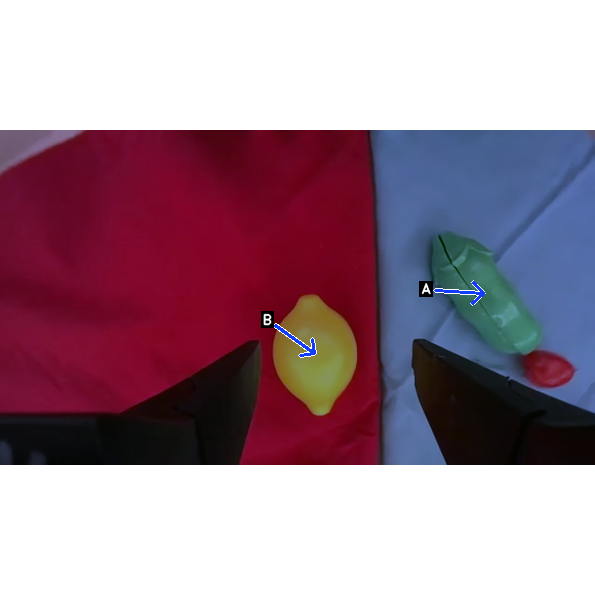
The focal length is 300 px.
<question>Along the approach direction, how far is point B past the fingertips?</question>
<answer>2.9 cm</answer>
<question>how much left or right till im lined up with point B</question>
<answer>left 0.3 cm</answer>
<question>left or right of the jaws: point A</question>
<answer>right</answer>
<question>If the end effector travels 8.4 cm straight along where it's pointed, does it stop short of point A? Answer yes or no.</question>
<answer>no</answer>
